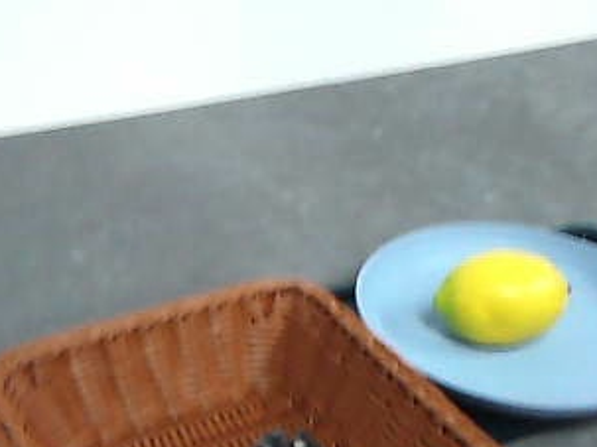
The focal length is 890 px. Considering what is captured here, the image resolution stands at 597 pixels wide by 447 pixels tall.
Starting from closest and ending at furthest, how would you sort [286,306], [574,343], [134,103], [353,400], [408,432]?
[408,432] < [353,400] < [286,306] < [574,343] < [134,103]

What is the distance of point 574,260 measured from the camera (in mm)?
619

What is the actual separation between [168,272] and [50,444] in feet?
0.652

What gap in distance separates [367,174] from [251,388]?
0.308 m

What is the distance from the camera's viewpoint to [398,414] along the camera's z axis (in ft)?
1.405

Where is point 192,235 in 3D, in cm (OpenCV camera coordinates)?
(-7.9, 0.9, 66.1)

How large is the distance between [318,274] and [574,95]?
44.2 cm

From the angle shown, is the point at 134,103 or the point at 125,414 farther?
the point at 134,103

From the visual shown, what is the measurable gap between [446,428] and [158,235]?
12.45 inches

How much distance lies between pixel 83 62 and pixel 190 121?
10.7 centimetres

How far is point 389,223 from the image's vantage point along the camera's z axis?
0.693 meters

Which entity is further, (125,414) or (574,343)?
(574,343)

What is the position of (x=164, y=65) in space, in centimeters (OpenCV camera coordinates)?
(-12.4, -14.6, 84.1)

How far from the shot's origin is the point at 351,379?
1.499 feet

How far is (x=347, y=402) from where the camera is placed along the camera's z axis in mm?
457

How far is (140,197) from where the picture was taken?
0.708m

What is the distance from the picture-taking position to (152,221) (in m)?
0.675

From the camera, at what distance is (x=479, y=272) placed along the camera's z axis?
0.535m

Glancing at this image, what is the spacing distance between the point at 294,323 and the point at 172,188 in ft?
0.863

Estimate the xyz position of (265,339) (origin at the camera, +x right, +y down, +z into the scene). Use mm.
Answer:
(-19, 65, 497)

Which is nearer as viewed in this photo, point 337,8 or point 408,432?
point 408,432

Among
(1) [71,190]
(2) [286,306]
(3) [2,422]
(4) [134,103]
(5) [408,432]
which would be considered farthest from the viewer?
(4) [134,103]

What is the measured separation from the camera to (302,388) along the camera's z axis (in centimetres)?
48.6
